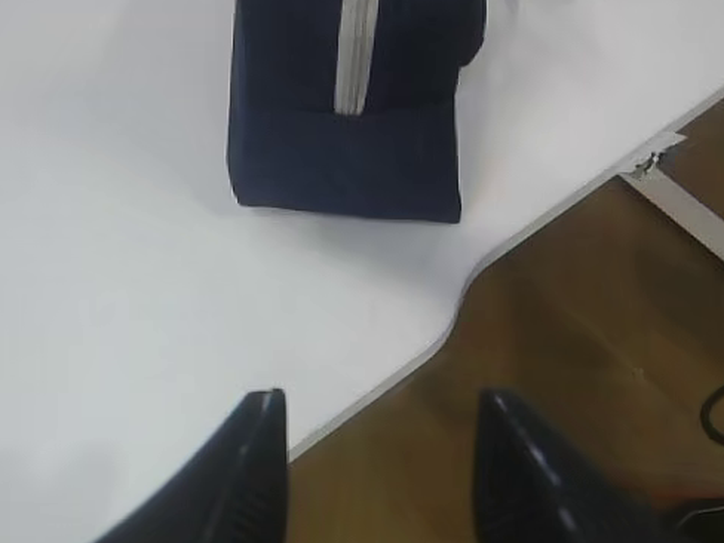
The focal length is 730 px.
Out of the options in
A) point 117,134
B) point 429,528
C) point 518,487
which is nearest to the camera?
point 518,487

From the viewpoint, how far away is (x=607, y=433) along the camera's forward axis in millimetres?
1069

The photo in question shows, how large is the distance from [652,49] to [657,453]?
73.5 cm

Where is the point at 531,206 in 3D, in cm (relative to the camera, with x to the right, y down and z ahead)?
(10.3, -3.9, 44.3)

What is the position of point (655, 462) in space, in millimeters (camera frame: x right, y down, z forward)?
(416, 270, 1051)

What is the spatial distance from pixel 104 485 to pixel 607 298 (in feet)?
3.061

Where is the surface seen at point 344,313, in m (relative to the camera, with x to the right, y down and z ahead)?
(-0.010, 0.024, 0.420)

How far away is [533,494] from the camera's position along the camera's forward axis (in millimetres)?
87

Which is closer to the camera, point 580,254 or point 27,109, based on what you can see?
point 27,109

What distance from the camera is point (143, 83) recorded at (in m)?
0.519

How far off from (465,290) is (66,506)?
242 mm

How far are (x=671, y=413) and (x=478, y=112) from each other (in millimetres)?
774

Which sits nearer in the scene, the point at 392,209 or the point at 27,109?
the point at 392,209

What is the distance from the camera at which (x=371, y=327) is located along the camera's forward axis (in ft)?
1.361

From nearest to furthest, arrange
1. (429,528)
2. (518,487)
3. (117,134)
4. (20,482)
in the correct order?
1. (518,487)
2. (20,482)
3. (117,134)
4. (429,528)

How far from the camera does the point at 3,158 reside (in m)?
0.499

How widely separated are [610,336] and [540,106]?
737 millimetres

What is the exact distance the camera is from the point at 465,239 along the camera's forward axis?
1.429 ft

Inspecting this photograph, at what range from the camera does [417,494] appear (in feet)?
3.393

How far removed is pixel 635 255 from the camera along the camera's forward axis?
1.187m

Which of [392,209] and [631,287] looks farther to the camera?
[631,287]

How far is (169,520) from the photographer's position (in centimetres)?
8.0

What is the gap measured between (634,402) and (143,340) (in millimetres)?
861
